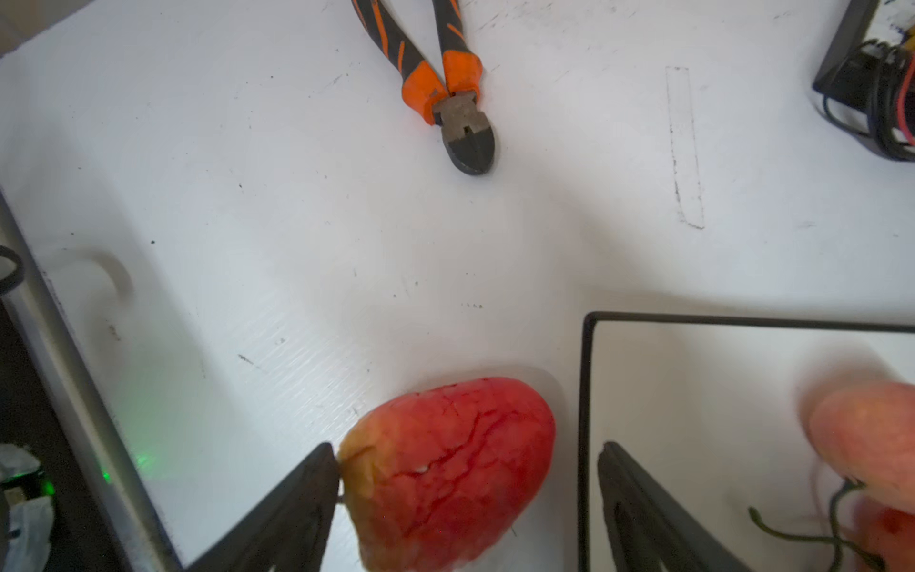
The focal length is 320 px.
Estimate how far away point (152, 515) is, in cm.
13.5
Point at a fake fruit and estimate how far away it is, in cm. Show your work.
Location: (443, 457)
Opposite edges: (344, 500), (551, 455)
Apparent size = √((551 - 344)² + (500 - 455)²) = 212 px
Physical size ≈ 6.7 cm
Distance = focal length · physical size / apparent size = 320 · 6.7 / 212 = 10.1 cm
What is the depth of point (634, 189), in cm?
16.1
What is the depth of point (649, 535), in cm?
6.9
